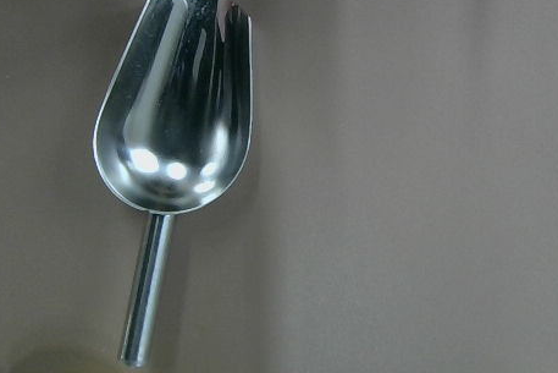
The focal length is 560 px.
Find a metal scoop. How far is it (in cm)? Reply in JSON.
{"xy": [175, 120], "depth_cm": 36.2}
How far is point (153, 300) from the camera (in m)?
0.358
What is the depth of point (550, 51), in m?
0.397
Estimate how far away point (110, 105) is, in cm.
36.1
